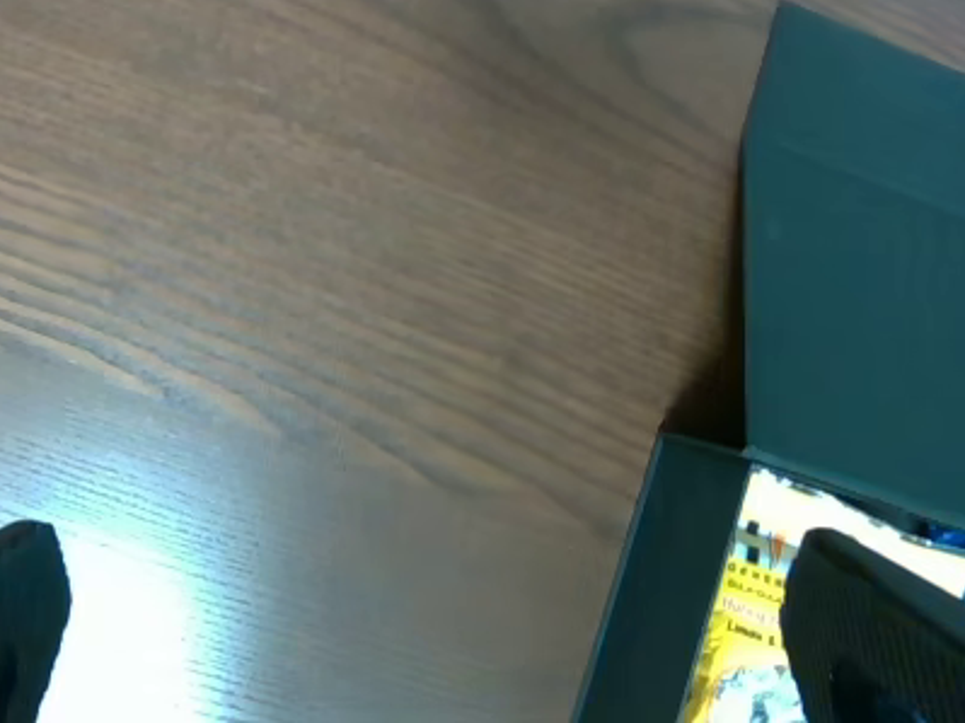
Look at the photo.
- Suppose you trimmed away the right half of the picture. Would most of the yellow snack packet at (743, 683) remain? Format: JSON
- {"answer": "no"}
- If your eyes travel down the frame, which of the lid at (922, 405) or the yellow snack packet at (743, 683) is the final one they meet? Format: JSON
- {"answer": "the yellow snack packet"}
- Which half of the photo could be discarded by mistake without losing the yellow snack packet at (743, 683), right or left? Format: JSON
- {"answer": "left"}
